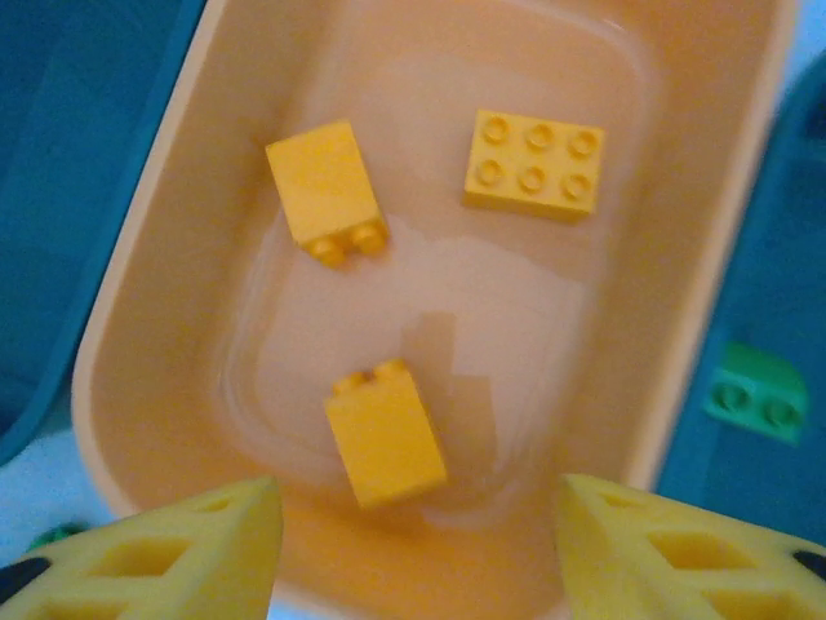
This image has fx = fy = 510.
<question>If the small yellow lego at (534, 167) were turned to face the yellow brick at (328, 200), would it be facing to the left or right in the photo?</question>
<answer>left</answer>
<question>If I stand where the camera is, which way do I move my hand to go from the yellow brick at (328, 200) to the small yellow lego at (534, 167), right or left?</question>
<answer>right</answer>
